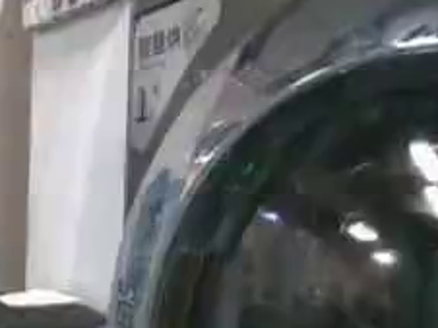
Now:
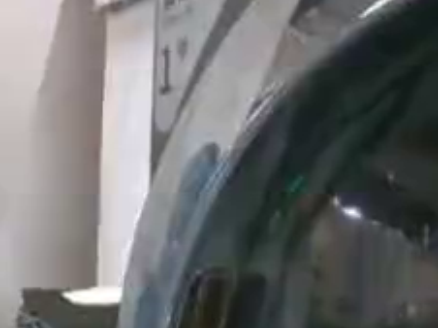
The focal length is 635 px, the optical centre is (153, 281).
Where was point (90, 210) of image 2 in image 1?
[11, 219]
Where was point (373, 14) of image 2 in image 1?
[296, 85]
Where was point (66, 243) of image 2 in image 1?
out of view
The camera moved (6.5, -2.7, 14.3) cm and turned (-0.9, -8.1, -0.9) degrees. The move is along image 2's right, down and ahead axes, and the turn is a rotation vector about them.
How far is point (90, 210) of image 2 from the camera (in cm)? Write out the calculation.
In image 1: (11, 219)
Lens distortion: small
Without the rotation = (11, 219) rotated by (0.9, 8.1, 0.9) degrees = (104, 209)
Parallax in x = 104 − 90 = 14 px
Pixels from centre = 104 − 153 = -49 px
Depth = (focal length × move right − pixels from centre × move ahead) ÷ parallax = (635 × 6.5 − (-49) × 14.3) ÷ 14 = (4127.5 − (-700.7)) ÷ 14 = 4828.2 ÷ 14 = 344.9 cm
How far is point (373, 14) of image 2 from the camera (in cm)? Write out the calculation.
In image 1: (296, 85)
Lens distortion: small
Without the rotation = (296, 85) rotated by (0.9, 8.1, 0.9) degrees = (398, 68)
Parallax in y = 68 − 14 = 54 px
Pixels from centre = 68 − 281 = -213 px
Depth = (focal length × move down − pixels from centre × move ahead) ÷ parallax = (635 × (-2.7) − (-213) × 14.3) ÷ 54 = (-1714.5 − (-3045.9)) ÷ 54 = 1331.4 ÷ 54 = 24.7 cm
